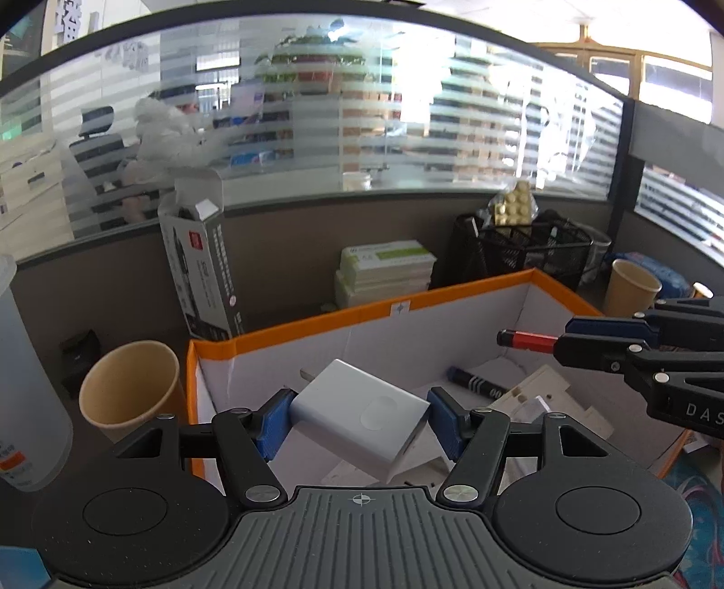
Say the depth of the point at (x=489, y=151). In mm, please.
371mm.
At what distance from the camera does the point at (x=464, y=427) appear, in mm?
97mm.
Not the pixel distance, the real one: how far is the point at (x=79, y=312) from the point at (x=389, y=328), in mm?
353mm.
Checking: how far is the point at (x=389, y=328) from my camera right now, in mm?
239mm.
What's nearer the camera in this picture, the point at (x=645, y=321) or the point at (x=79, y=312)?
The point at (x=645, y=321).
Which is nearest the camera out of the point at (x=286, y=414) and the point at (x=403, y=158)?
The point at (x=286, y=414).
How much is the distance from the point at (x=645, y=321) to the point at (x=464, y=427), in mm?
139mm.
